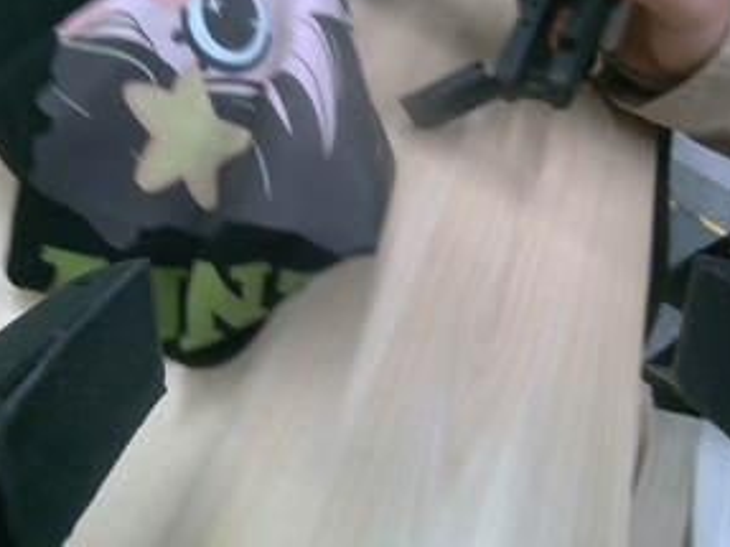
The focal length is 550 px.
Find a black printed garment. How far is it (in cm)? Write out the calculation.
Location: (194, 179)
Endpoints: (19, 177), (362, 81)
Size in the image = sqrt((362 - 19)^2 + (177 - 81)^2) = 356 px
Real size: about 9.6 cm
Depth = focal length * real size / size in the image = 550 * 9.6 / 356 = 14.8 cm
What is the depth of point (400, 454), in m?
0.18
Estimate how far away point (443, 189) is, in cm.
25.4
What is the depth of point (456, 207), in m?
0.25
